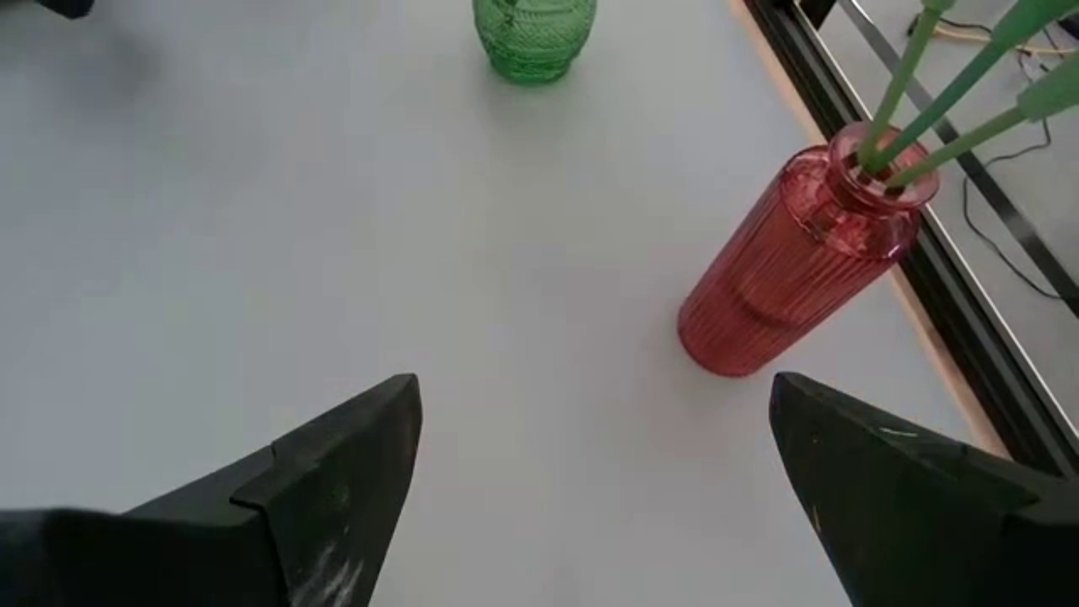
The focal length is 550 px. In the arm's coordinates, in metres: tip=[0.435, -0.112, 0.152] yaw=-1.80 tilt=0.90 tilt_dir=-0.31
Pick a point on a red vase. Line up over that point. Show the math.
Red vase: pixel (826, 233)
Spot straight below the gripper: (533, 524)
Error right in the image ≈ 0.088 m
Error up in the image ≈ 0.075 m
Image right, in the arm's axes = (cos(yaw), sin(yaw)) = (cos(-1.80), sin(-1.80)) = (-0.227, -0.974)
Image up, in the arm's axes = (-sin(yaw), cos(yaw)) = (0.974, -0.227)
Move = error right × image right + error up × image up = 0.088 × (-0.227, -0.974) + 0.075 × (0.974, -0.227) = (0.053, -0.103) m
New position = tip + move = (0.435, -0.112) + (0.053, -0.103) = (0.488, -0.215) m
Distance to move = √(0.053² + (-0.103)²) = 0.116 m
Lined up to begin with (within 0.02 m)? 0.116 ≥ 0.02, so no
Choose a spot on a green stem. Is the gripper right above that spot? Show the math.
Green stem: pixel (1009, 118)
Spot straight below the gripper: (533, 524)
Error right in the image ≈ 0.103 m
Error up in the image ≈ 0.069 m
Image right, in the arm's axes = (cos(yaw), sin(yaw)) = (cos(-1.80), sin(-1.80)) = (-0.227, -0.974)
Image up, in the arm's axes = (-sin(yaw), cos(yaw)) = (0.974, -0.227)
Move = error right × image right + error up × image up = 0.103 × (-0.227, -0.974) + 0.069 × (0.974, -0.227) = (0.044, -0.116) m
New position = tip + move = (0.435, -0.112) + (0.044, -0.116) = (0.479, -0.228) m
Distance to move = √(0.044² + (-0.116)²) = 0.124 m
Lined up (within 0.02 m)? 0.124 ≥ 0.02, so no
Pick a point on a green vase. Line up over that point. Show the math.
Green vase: pixel (533, 31)
Spot straight below the gripper: (533, 524)
Error right in the image ≈ -0.009 m
Error up in the image ≈ 0.259 m
Image right, in the arm's axes = (cos(yaw), sin(yaw)) = (cos(-1.80), sin(-1.80)) = (-0.227, -0.974)
Image up, in the arm's axes = (-sin(yaw), cos(yaw)) = (0.974, -0.227)
Move = error right × image right + error up × image up = -0.009 × (-0.227, -0.974) + 0.259 × (0.974, -0.227) = (0.254, -0.050) m
New position = tip + move = (0.435, -0.112) + (0.254, -0.050) = (0.689, -0.162) m
Distance to move = √(0.254² + (-0.050)²) = 0.259 m
Lined up to begin with (within 0.02 m)? 0.259 ≥ 0.02, so no
